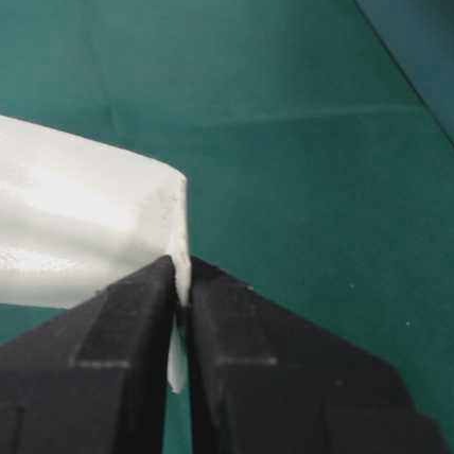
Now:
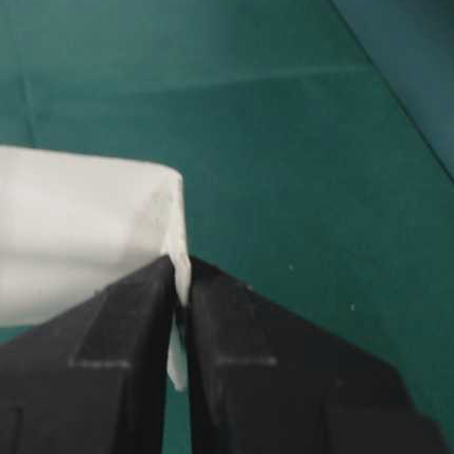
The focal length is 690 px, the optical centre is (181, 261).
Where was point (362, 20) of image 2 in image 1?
[413, 63]
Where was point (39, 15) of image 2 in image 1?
[121, 52]
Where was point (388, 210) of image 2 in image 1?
[438, 235]
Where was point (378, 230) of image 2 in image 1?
[428, 253]
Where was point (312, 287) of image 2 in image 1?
[368, 302]
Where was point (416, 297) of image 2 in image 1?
out of view
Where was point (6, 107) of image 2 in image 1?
[94, 134]
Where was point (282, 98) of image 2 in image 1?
[340, 132]
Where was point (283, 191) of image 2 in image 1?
[342, 215]
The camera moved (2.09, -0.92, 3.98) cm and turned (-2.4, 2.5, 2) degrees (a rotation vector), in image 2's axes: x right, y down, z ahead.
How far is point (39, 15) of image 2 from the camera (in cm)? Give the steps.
In image 1: (121, 52)
Lens distortion: small
Without the rotation = (121, 52) rotated by (2.4, -2.5, -2) degrees = (82, 22)
Disparity in x = 82 - 39 = 43 px
Pixels from centre = 82 - 181 = -99 px
Depth = (focal length * move right - pixels from centre * move ahead) / disparity = (690 * 2.09 - (-99) * 3.98) / 43 = (1442.1 - (-394.02)) / 43 = 1836.12 / 43 = 42.7 cm
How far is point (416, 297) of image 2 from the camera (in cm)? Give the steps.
In image 1: out of view, so can't triangulate
Estimated depth ~ 31.9 cm
